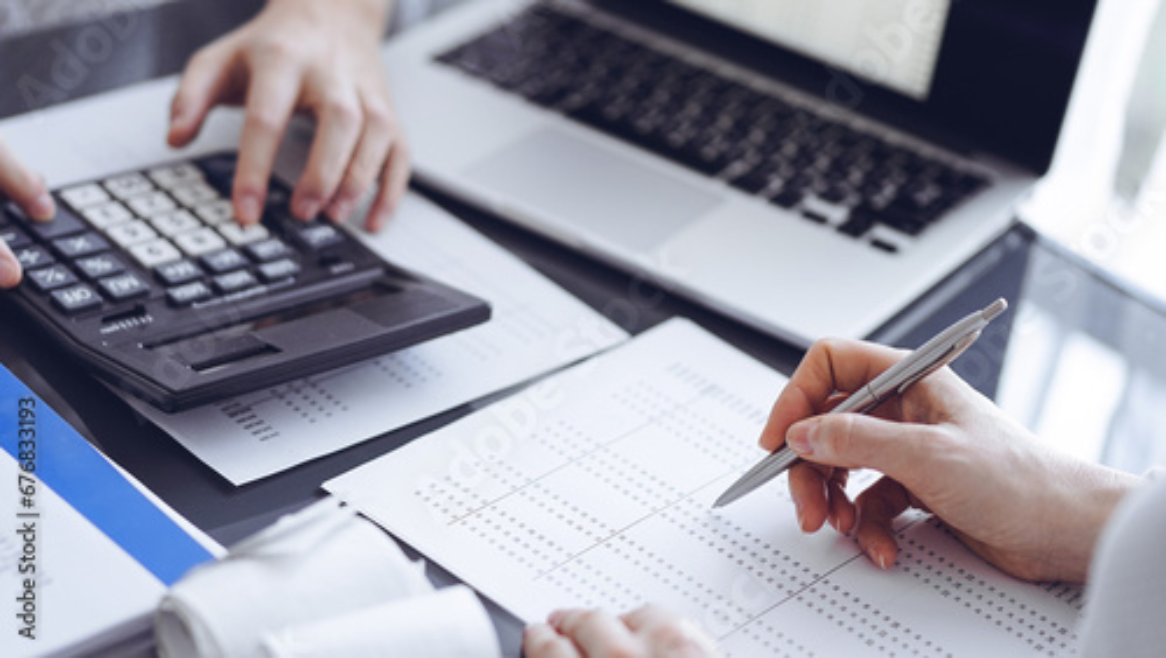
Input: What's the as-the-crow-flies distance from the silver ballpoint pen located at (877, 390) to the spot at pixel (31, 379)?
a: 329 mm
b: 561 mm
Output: a
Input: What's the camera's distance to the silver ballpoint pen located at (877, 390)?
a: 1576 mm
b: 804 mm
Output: b
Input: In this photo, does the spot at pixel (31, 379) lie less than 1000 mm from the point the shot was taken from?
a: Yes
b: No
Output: a
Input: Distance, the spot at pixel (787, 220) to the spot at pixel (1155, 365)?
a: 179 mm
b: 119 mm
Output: a
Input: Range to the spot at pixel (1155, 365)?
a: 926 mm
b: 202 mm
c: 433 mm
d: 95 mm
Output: a
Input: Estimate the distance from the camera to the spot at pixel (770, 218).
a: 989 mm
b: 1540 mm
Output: a
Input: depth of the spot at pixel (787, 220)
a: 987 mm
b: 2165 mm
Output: a
